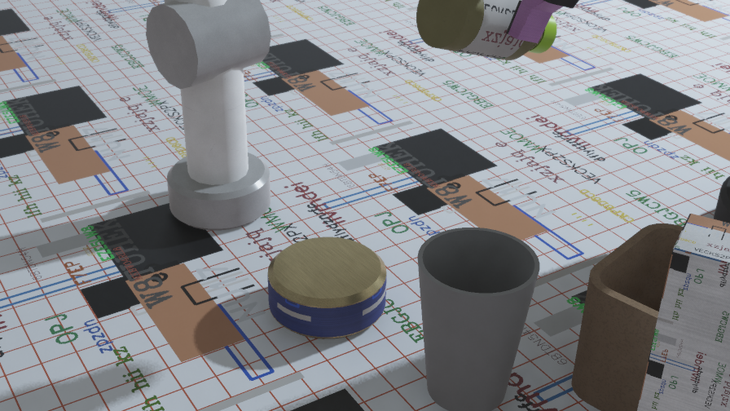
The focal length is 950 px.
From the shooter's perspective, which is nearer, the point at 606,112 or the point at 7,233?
the point at 7,233

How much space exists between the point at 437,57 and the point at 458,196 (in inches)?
12.48

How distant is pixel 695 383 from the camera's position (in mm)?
475

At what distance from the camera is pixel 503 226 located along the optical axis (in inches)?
31.35

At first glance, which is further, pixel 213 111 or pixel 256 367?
pixel 213 111

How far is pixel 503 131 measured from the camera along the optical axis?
94.7cm

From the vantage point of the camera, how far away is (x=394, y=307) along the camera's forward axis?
2.290ft

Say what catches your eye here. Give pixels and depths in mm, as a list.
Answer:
- cup [470,320]: 555 mm
- bottle [477,28]: 610 mm
- can [327,287]: 659 mm

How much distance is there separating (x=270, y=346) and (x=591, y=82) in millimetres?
558

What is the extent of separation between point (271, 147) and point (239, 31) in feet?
0.68

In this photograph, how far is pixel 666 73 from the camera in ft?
3.54

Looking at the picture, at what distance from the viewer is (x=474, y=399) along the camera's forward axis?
595 millimetres

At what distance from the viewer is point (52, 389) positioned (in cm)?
61.7

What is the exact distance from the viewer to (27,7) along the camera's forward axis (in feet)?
4.03

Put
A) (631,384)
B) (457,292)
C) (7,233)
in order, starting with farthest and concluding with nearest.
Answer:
1. (7,233)
2. (631,384)
3. (457,292)

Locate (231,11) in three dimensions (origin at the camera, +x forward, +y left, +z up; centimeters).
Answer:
(71.6, 10.0, 14.6)

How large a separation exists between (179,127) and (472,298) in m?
0.48

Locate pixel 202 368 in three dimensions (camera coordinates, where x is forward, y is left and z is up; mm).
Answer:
(637, 109, -109)
